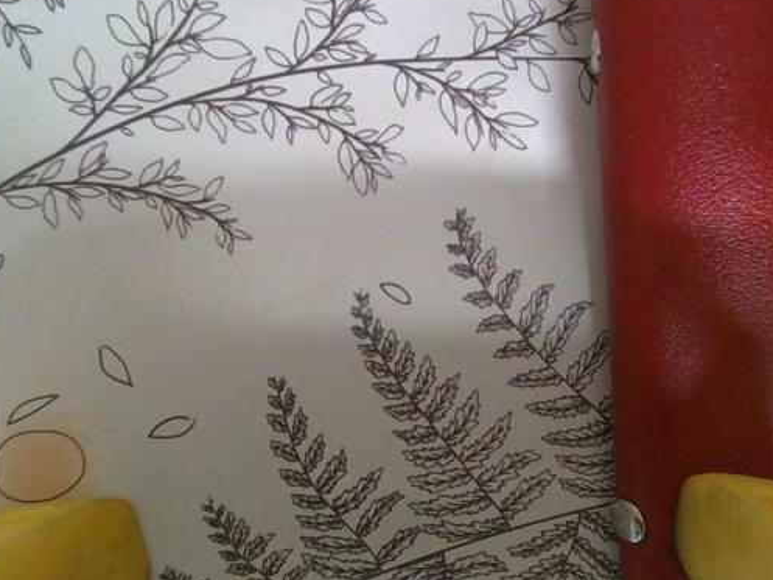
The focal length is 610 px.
Query: Seen from my wrist camera, is the red wallet at (x=748, y=17) above or below my line, and how far?
Result: 2.7 inches up
Query: If you want to line up with the red wallet at (x=748, y=17), is it a left or a right move?
Result: right
Query: remaining TCP advance to the red wallet at (x=748, y=17)?
Result: 0.8 inches
